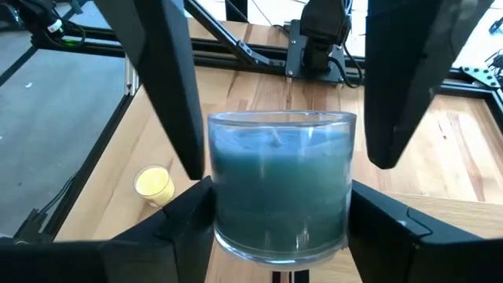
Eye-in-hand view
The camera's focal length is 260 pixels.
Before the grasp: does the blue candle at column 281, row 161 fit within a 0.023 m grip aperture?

no

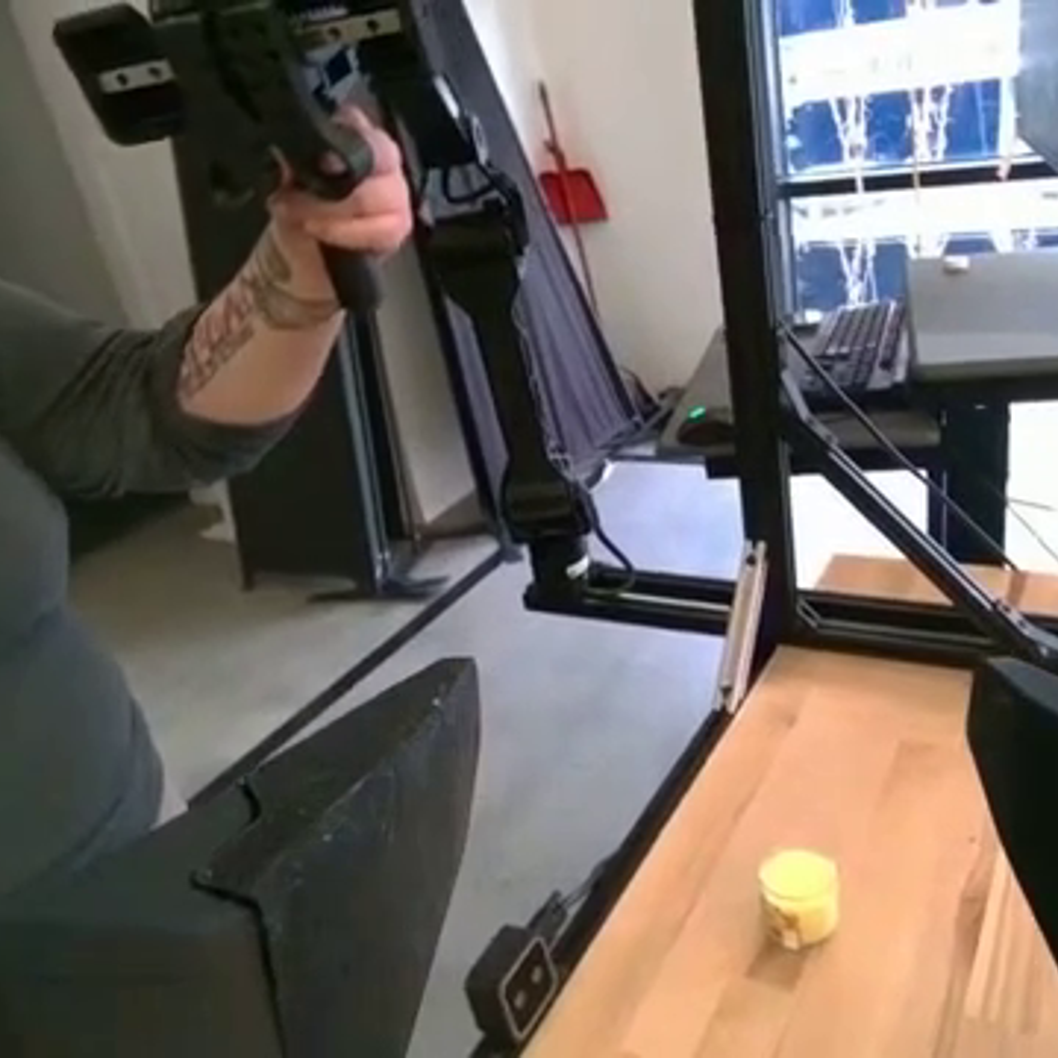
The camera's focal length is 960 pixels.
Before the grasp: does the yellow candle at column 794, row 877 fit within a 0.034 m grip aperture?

no

